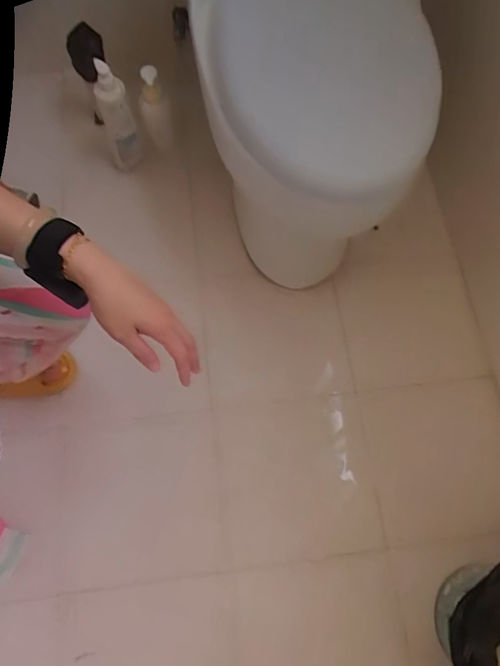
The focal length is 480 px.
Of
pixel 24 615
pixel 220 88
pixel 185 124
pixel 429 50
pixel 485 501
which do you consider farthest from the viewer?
pixel 185 124

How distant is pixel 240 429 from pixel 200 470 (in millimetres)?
110

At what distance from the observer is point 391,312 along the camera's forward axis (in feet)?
3.947

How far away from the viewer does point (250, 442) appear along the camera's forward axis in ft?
3.053

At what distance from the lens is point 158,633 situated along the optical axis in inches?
33.13

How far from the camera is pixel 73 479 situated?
35.36 inches

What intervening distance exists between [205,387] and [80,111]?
74.6cm

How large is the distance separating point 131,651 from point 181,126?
3.286 ft

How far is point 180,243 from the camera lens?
119.8cm

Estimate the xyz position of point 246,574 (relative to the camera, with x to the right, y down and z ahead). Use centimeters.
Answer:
(-0.7, 43.9, 87.6)

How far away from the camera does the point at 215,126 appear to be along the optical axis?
2.455 feet

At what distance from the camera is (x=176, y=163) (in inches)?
41.86

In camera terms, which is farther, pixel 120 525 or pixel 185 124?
pixel 185 124

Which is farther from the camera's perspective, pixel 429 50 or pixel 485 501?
pixel 485 501

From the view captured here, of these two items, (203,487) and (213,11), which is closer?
(213,11)

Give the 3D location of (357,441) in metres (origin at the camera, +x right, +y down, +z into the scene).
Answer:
(0.214, 0.216, 0.956)

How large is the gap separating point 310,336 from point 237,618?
0.555 m

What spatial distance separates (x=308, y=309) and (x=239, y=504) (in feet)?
1.416

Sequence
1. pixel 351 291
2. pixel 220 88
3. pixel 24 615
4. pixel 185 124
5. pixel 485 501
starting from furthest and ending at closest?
pixel 351 291 → pixel 185 124 → pixel 485 501 → pixel 24 615 → pixel 220 88

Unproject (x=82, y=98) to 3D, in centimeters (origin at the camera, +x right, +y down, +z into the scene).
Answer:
(-39.4, -55.1, 113.0)

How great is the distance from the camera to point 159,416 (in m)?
0.924

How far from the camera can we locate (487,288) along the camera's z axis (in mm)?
1030

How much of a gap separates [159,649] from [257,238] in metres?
0.774
